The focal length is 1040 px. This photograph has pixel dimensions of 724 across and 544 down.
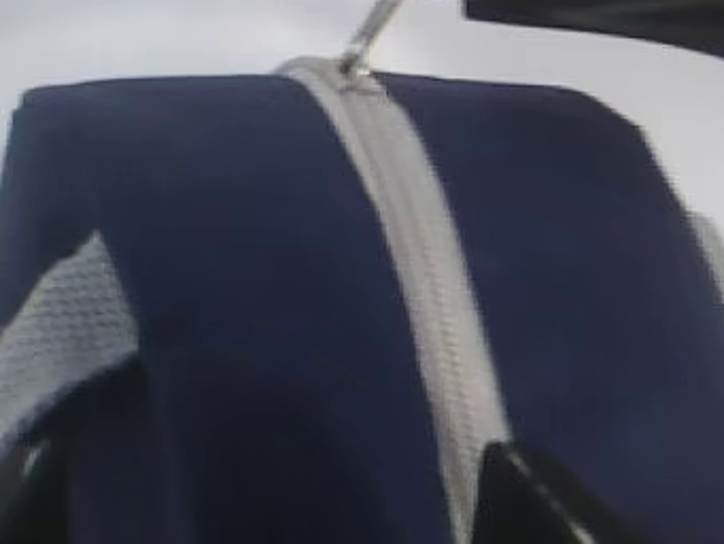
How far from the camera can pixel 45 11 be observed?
15.42 inches

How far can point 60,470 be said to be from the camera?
0.110 meters

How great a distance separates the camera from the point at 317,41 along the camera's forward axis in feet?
1.428

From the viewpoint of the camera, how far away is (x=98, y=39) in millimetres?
396

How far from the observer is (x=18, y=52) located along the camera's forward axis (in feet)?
1.250

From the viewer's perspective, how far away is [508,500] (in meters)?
0.109

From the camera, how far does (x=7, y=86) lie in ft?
1.229

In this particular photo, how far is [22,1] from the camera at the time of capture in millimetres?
390
